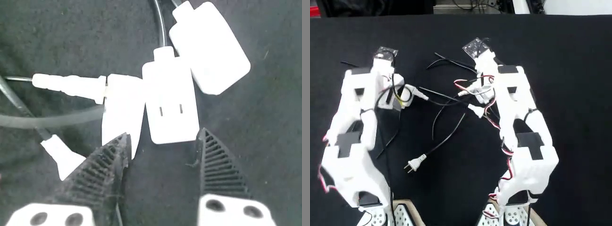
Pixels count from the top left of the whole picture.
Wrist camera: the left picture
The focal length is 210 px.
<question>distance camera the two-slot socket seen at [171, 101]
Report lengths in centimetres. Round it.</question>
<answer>The camera is 13 cm from the two-slot socket seen at [171, 101].</answer>
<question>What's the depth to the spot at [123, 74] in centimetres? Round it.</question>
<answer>The camera is 14 cm from the spot at [123, 74].</answer>
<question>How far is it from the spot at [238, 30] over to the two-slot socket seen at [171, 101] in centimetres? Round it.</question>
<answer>About 7 cm.</answer>
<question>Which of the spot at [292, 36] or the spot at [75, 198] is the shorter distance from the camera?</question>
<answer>Closer: the spot at [75, 198]</answer>
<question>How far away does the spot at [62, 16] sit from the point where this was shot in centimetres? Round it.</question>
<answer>Roughly 13 cm.</answer>
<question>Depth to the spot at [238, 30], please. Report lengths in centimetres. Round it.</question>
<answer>Its depth is about 14 cm.</answer>
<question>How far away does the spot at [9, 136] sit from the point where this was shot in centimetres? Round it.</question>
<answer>The spot at [9, 136] sits about 14 cm away.</answer>
